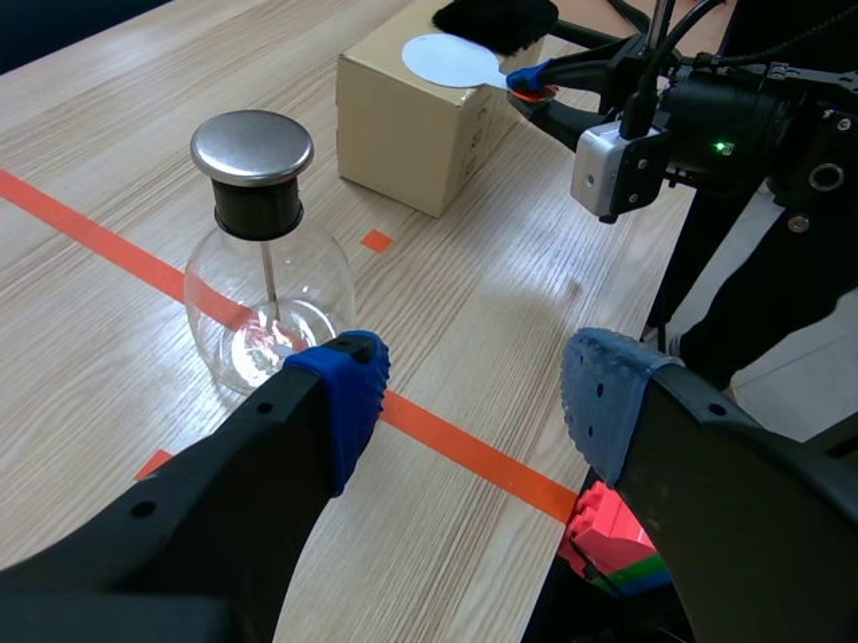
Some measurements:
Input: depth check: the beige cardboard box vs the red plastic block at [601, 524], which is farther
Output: beige cardboard box
